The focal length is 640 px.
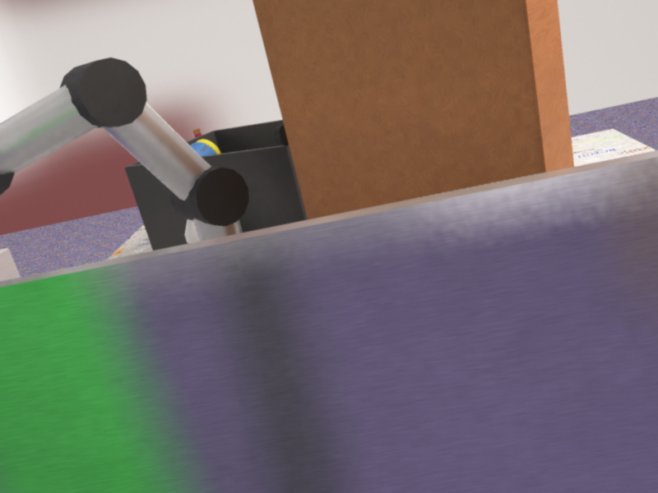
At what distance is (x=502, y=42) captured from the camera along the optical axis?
2.148 feet

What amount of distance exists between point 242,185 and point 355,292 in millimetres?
457

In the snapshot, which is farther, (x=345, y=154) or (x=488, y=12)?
(x=345, y=154)

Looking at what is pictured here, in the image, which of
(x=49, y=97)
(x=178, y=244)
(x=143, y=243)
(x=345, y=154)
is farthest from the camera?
(x=143, y=243)

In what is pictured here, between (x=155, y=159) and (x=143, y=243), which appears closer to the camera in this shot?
(x=155, y=159)

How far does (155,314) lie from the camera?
0.62 m

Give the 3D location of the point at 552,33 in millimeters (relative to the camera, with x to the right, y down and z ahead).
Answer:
(285, -272, 813)

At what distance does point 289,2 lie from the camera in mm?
729

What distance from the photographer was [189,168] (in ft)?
3.16

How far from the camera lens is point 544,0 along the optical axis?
0.77 meters

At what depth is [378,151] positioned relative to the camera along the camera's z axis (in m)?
0.76

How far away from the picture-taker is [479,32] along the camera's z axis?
660 mm

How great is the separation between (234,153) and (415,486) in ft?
2.27

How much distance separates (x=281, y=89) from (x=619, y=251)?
1.408 ft

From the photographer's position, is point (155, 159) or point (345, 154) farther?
point (155, 159)

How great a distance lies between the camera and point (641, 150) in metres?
1.36

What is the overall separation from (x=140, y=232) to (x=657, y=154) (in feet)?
4.55

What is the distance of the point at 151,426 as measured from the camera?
0.67m

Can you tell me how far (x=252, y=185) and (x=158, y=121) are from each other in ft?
0.88

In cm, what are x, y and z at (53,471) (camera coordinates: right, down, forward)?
(-30.3, 24.7, 70.1)

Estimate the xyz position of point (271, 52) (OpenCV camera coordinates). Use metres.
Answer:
(-0.070, -0.233, 0.767)

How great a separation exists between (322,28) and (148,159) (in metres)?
0.36

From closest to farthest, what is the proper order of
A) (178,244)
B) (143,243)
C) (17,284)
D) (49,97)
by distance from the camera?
(17,284), (49,97), (178,244), (143,243)
